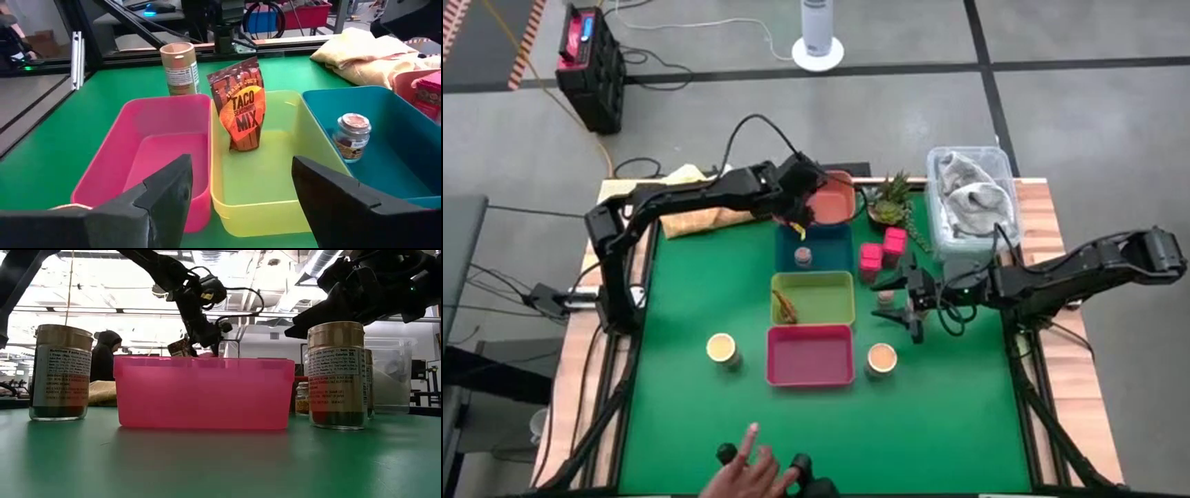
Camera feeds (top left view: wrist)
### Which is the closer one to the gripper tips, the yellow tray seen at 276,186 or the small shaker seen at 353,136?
the yellow tray

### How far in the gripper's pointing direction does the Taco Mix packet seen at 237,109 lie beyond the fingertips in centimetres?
roughly 16.9 cm

